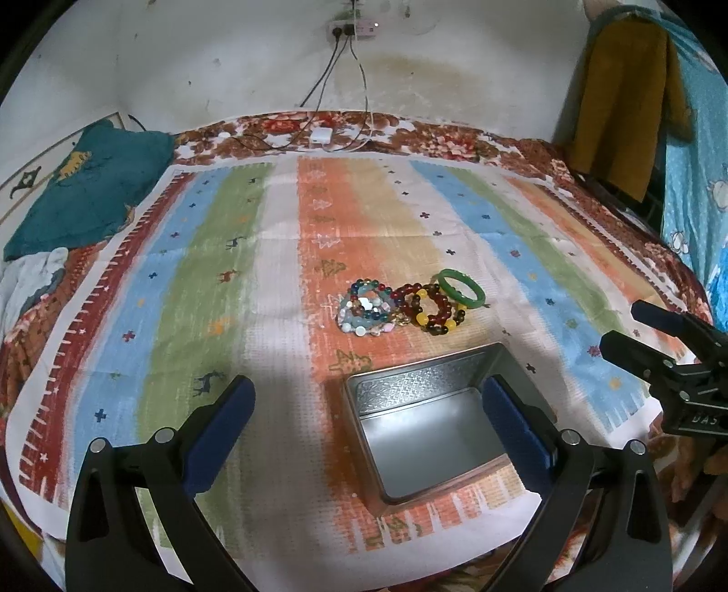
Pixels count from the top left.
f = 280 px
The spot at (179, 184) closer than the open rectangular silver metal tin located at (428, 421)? No.
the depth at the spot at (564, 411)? Looks like 232 mm.
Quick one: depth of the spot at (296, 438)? I'd estimate 207 mm.
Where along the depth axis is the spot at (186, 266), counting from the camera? Somewhere near 343 mm.
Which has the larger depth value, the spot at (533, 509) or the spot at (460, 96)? The spot at (460, 96), by depth.
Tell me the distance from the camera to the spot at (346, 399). Close to 176 mm.
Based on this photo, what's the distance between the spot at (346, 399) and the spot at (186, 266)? It comes to 323 mm.
